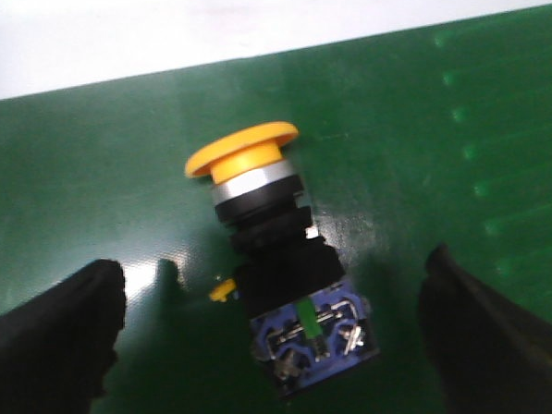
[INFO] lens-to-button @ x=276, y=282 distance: 14 cm
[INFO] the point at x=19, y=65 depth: 23 cm
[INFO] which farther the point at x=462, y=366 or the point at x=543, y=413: the point at x=462, y=366
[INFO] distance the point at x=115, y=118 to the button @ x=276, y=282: 8 cm
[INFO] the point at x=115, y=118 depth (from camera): 16 cm
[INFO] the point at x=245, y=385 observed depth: 15 cm
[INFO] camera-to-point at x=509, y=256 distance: 16 cm
